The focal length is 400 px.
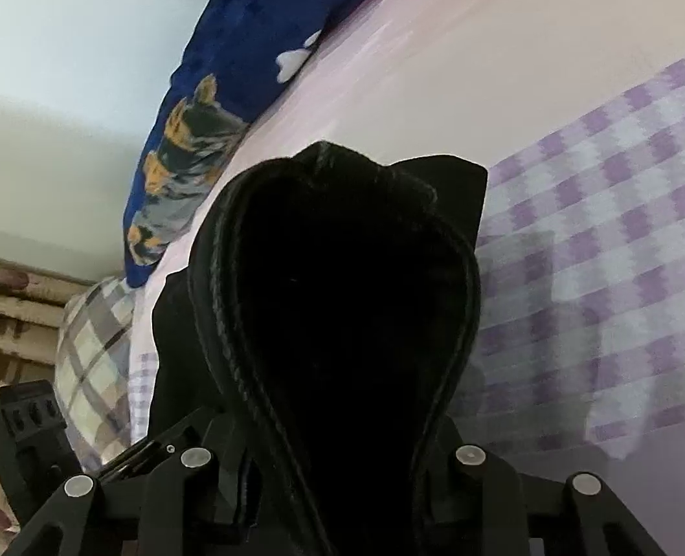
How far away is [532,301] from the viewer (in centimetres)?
15.8

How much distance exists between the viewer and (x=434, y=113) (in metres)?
0.227

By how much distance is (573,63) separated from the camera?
6.13 inches

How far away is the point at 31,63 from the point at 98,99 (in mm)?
145

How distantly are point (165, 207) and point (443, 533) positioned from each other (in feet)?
1.908

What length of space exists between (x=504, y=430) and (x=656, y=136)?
142mm

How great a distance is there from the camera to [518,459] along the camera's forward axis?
14.3 cm

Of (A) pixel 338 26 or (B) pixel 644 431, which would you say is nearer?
(B) pixel 644 431

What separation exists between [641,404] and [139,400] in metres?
0.659

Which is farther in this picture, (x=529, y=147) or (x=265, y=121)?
(x=265, y=121)

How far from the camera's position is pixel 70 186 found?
70.4 cm

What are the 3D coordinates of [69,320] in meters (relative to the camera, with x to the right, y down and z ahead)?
(-0.738, 0.115, 0.895)

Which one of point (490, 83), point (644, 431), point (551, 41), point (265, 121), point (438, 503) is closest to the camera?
point (438, 503)

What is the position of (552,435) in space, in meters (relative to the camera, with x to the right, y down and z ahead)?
(0.084, 0.063, 0.135)

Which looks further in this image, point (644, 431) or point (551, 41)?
point (551, 41)

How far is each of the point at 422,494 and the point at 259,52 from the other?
39.7 cm

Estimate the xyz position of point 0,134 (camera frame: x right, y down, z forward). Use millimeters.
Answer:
(-658, -280, 520)

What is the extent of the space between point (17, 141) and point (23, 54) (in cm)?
22.0

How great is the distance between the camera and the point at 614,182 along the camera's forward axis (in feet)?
0.444

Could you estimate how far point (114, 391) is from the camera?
71.9 cm

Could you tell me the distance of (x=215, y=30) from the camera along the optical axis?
13.46 inches

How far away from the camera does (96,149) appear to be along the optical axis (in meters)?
0.628

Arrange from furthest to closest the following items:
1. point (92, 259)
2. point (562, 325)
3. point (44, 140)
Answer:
point (92, 259), point (44, 140), point (562, 325)
